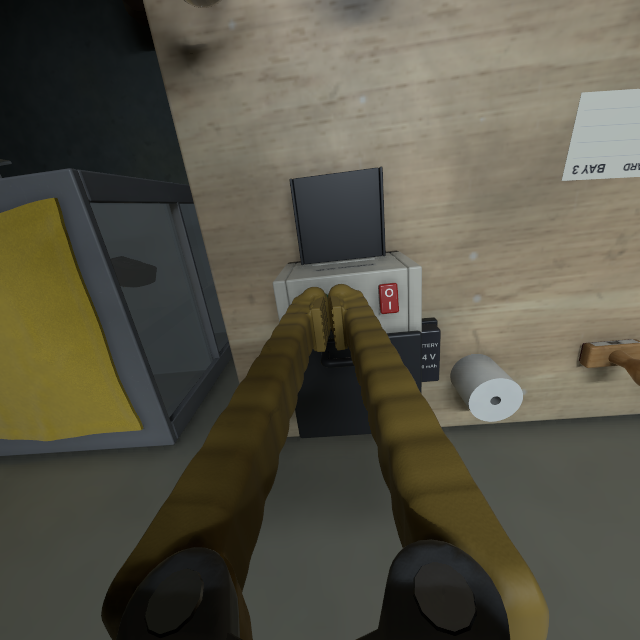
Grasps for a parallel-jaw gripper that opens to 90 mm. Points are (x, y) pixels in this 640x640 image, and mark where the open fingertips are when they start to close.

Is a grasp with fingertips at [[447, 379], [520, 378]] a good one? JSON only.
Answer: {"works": true}

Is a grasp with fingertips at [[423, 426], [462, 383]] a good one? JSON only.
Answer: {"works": false, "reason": "finger_hits_object"}

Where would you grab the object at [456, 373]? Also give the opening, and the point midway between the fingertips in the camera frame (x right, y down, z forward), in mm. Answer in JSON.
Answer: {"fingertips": [[454, 403], [512, 365]], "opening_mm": 82, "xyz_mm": [203, 81, 368]}

